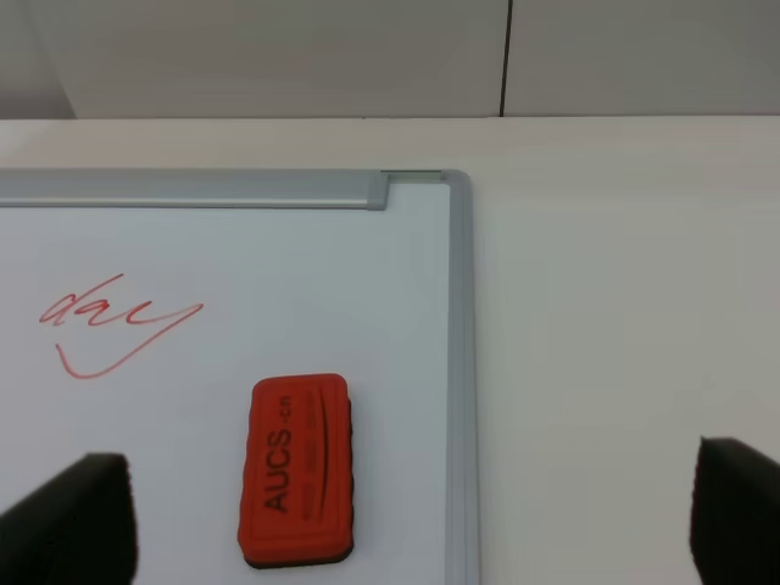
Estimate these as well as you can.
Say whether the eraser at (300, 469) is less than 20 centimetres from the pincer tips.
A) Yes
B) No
B
